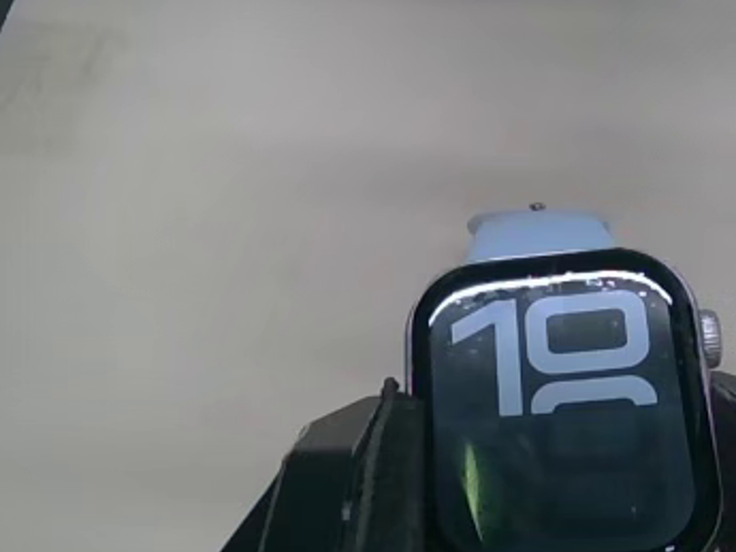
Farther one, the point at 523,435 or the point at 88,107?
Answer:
point at 88,107
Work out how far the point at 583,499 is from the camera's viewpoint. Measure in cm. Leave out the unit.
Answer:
8.6
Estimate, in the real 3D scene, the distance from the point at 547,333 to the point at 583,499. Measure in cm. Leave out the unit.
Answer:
1.9
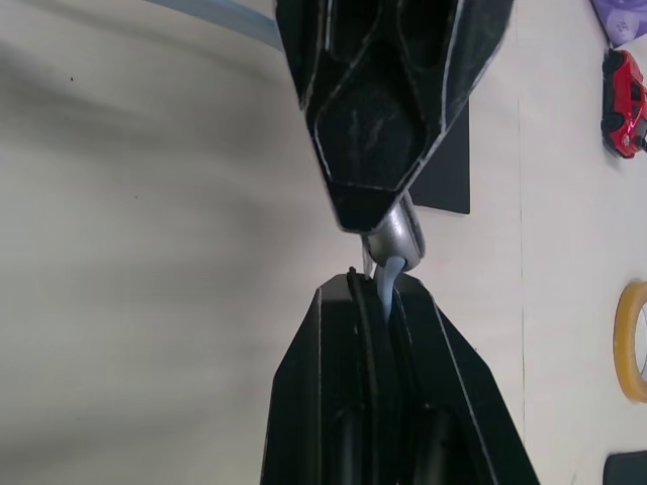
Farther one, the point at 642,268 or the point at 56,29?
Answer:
point at 642,268
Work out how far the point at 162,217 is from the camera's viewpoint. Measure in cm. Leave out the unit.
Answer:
12.7
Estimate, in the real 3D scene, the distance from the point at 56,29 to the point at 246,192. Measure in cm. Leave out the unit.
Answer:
7.2
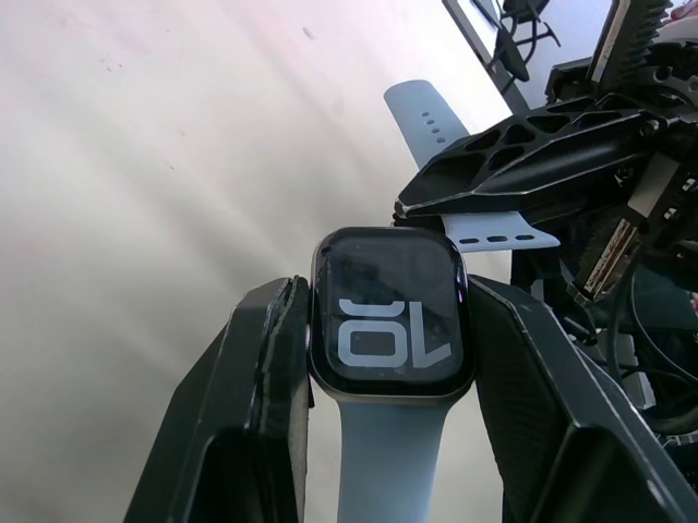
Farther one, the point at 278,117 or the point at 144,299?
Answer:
point at 278,117
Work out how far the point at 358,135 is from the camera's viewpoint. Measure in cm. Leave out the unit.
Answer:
24.7
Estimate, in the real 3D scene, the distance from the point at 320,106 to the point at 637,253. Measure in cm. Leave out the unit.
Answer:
16.7
